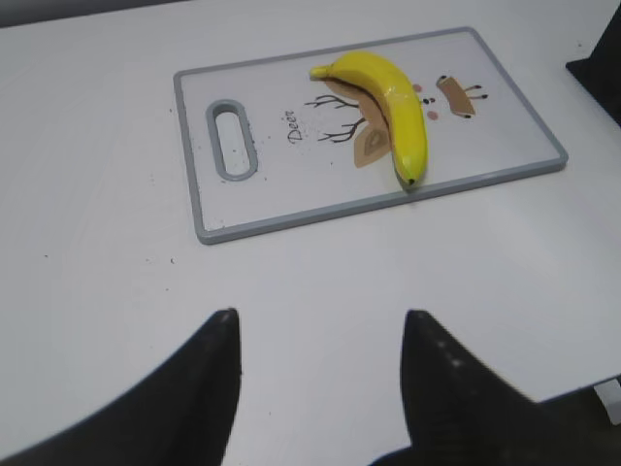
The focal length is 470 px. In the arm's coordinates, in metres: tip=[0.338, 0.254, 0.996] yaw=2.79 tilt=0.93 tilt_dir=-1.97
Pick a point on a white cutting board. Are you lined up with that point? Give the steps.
White cutting board: at (307, 180)
Spot straight below the gripper: (290, 459)
Offset right in the picture ~ 0.006 m
Offset up in the picture ~ 0.229 m
Picture right, in the arm's axes = (cos(yaw), sin(yaw)) = (cos(2.79), sin(2.79)) = (-0.939, 0.344)
Picture up, in the arm's axes = (-sin(yaw), cos(yaw)) = (-0.344, -0.939)
Move = offset right * picture right + offset up * picture up = 0.006 * (-0.939, 0.344) + 0.229 * (-0.344, -0.939) = (-0.084, -0.213) m
Target = tip + move = (0.338, 0.254) + (-0.084, -0.213) = (0.254, 0.041) m
Distance to move = sqrt((-0.084)**2 + (-0.213)**2) = 0.229 m
Lined up (within 0.02 m)? 0.229 >= 0.02, so no
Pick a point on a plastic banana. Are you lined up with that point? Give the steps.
Plastic banana: at (365, 70)
Spot straight below the gripper: (290, 459)
Offset right in the picture ~ 0.060 m
Offset up in the picture ~ 0.349 m
Picture right, in the arm's axes = (cos(yaw), sin(yaw)) = (cos(2.79), sin(2.79)) = (-0.939, 0.344)
Picture up, in the arm's axes = (-sin(yaw), cos(yaw)) = (-0.344, -0.939)
Move = offset right * picture right + offset up * picture up = 0.060 * (-0.939, 0.344) + 0.349 * (-0.344, -0.939) = (-0.176, -0.307) m
Target = tip + move = (0.338, 0.254) + (-0.176, -0.307) = (0.162, -0.053) m
Distance to move = sqrt((-0.176)**2 + (-0.307)**2) = 0.354 m
Lined up (within 0.02 m)? 0.354 >= 0.02, so no
